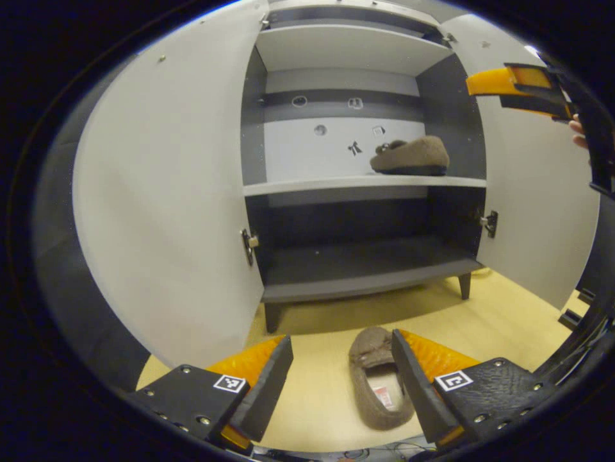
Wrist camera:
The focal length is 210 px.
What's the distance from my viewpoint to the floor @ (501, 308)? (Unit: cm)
27.4 cm, roughly.
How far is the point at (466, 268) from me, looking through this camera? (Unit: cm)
31.1 cm from the camera.
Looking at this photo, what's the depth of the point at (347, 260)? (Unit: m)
It's roughly 0.435 m from the lens.
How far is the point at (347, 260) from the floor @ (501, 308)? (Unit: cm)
It's about 40.7 cm.
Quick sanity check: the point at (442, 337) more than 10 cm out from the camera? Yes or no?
yes
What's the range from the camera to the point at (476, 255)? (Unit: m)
It's 0.325 m away.
